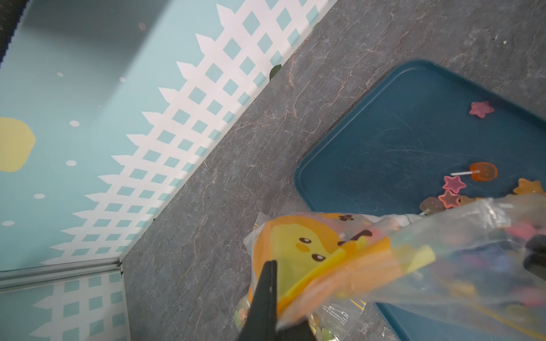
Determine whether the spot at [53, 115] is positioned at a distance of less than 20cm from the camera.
Nope.
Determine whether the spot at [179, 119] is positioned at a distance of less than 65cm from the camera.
Yep.
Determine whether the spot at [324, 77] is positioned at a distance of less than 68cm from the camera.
Yep.
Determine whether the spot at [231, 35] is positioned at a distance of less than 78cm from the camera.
Yep.
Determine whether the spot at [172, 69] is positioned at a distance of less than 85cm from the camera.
Yep.
